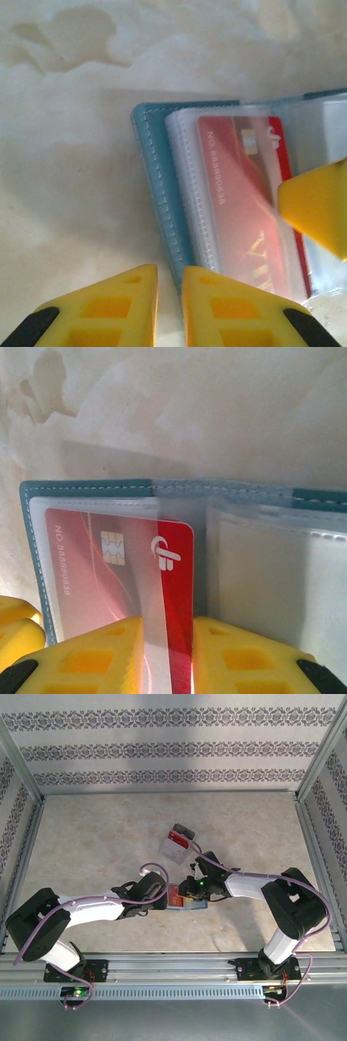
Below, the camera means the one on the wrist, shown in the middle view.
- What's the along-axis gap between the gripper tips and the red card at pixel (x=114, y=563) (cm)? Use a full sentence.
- Only counting the approach direction, the red card at pixel (x=114, y=563) is forward of the fingertip plane by 1.0 cm.
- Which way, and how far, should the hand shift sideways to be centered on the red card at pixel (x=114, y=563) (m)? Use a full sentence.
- The sideways correction needed to align the end effector with the red card at pixel (x=114, y=563) is 0.017 m to the left.
